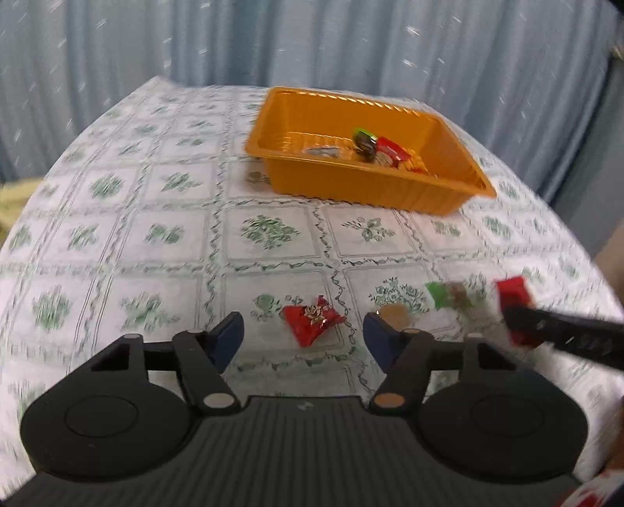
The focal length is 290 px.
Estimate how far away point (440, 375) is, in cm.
17.9
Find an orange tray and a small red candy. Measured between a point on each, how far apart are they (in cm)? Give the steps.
Orange tray: pixel (295, 120), depth ~ 41.0 cm
Small red candy: pixel (306, 321), depth ~ 19.5 cm
Difference in the image plane ~ 24.1 cm
Depth difference = 41.0 - 19.5 = 21.5 cm
Total distance = sqrt(difference in the image plane**2 + depth difference**2) = sqrt(24.1**2 + 21.5**2) = 32.3 cm
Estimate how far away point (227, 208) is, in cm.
28.9
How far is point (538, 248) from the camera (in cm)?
30.9
